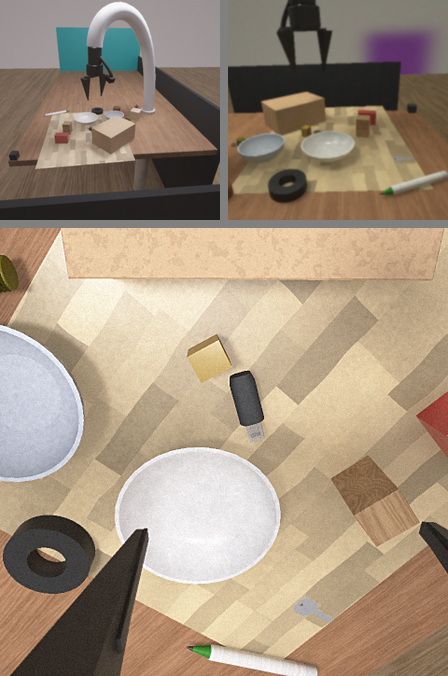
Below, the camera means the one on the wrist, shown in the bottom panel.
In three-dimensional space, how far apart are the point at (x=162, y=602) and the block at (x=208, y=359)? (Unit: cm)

24.5 cm

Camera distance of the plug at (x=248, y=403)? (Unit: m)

0.264 m

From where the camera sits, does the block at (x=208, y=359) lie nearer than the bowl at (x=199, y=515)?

Yes

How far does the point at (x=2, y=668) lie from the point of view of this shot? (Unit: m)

0.391 m

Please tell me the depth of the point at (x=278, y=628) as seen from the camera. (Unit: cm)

38.6 cm

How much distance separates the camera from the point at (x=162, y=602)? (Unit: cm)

36.2 cm

